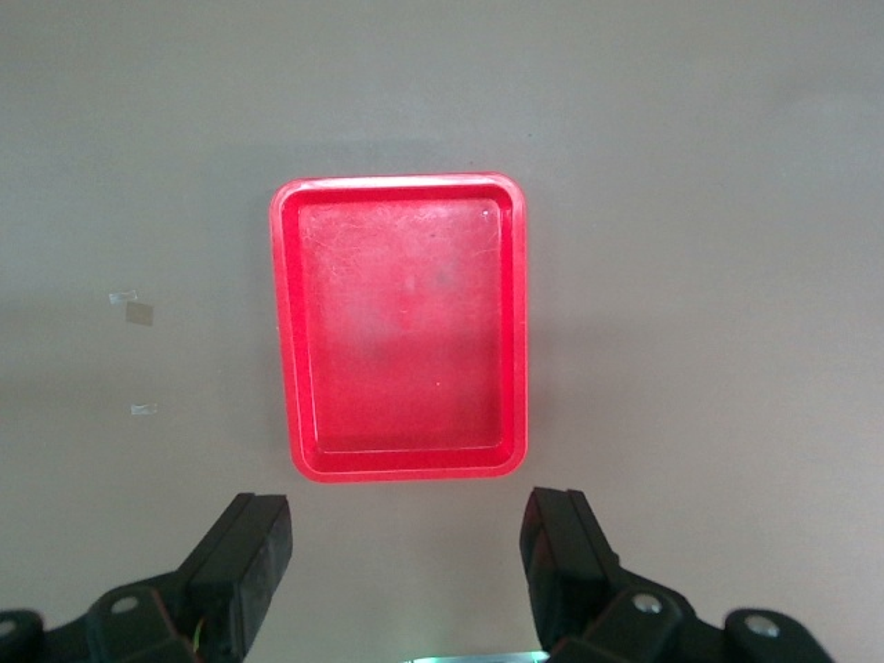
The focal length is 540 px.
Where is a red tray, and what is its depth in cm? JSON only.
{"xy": [401, 270], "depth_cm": 58.8}
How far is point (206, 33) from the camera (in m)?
0.542
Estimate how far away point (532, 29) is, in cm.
54.4
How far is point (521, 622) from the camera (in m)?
0.673
